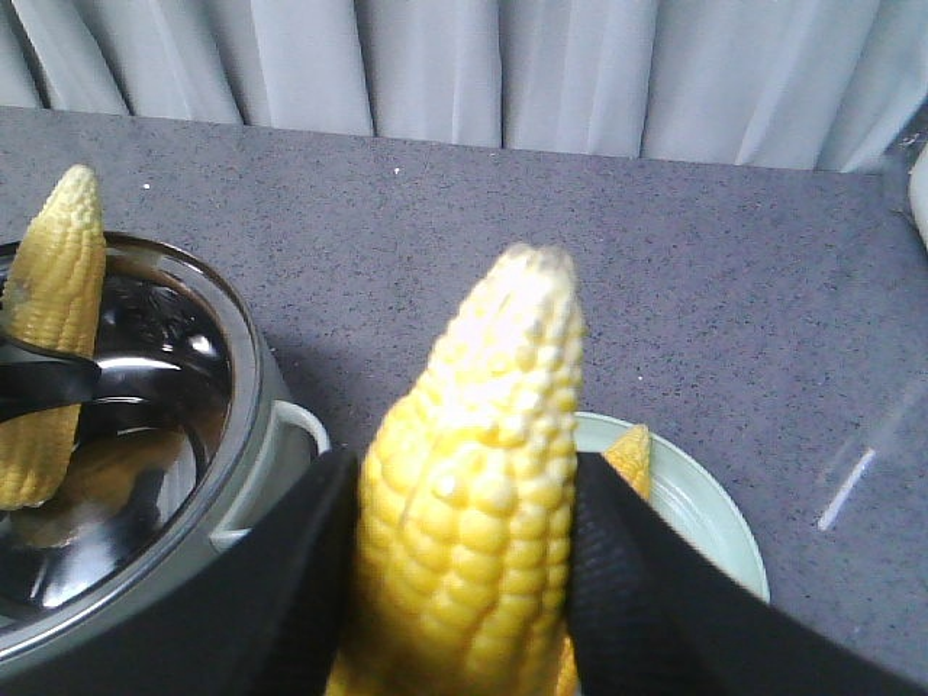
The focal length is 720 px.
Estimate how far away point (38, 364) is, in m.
0.36
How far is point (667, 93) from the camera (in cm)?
63.5
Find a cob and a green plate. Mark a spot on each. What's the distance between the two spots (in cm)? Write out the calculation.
Cob: at (466, 489), depth ≈ 10.1 cm
Green plate: at (688, 496), depth ≈ 42.9 cm
Offset across the image ≈ 15.4 cm
Depth offset = 42.9 − 10.1 = 32.8 cm
Total distance = √(offset across the image² + depth offset²) = √(15.4² + 32.8²) = 36.2 cm
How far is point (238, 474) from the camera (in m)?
0.33
